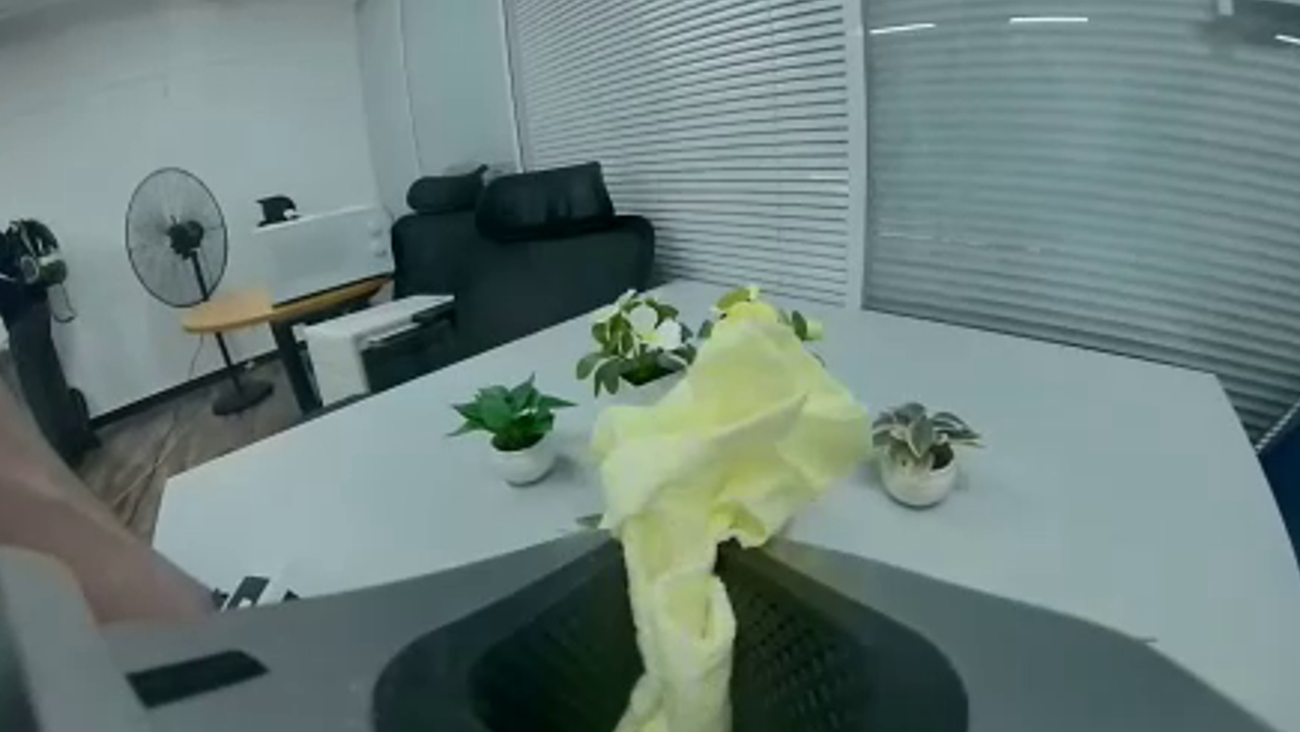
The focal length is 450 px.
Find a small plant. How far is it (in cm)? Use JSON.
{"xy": [512, 413], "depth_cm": 39.7}
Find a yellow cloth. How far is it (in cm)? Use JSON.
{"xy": [757, 431], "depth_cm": 9.9}
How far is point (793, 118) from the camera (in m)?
0.785
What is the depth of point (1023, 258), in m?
0.592
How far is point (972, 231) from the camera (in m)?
0.636
